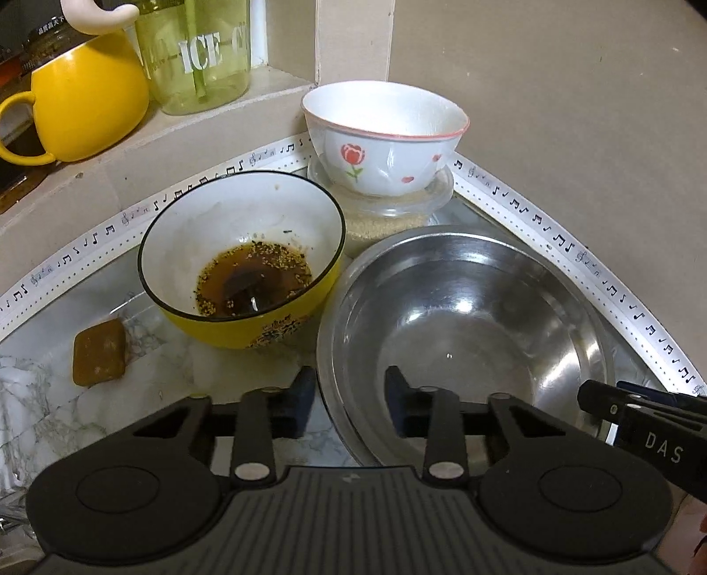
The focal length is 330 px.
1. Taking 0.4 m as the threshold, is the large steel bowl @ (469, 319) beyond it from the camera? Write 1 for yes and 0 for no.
0
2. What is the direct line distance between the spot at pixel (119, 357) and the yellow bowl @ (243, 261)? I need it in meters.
About 0.123 m.
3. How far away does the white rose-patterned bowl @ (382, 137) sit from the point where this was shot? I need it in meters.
About 0.164 m.
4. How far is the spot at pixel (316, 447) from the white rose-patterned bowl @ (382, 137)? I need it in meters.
About 0.181 m.
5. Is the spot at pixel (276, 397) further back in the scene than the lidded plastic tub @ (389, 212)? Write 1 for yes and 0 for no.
0
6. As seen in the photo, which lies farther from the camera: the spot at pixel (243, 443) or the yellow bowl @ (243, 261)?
The yellow bowl @ (243, 261).
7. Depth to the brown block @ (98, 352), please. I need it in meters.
About 0.195 m.
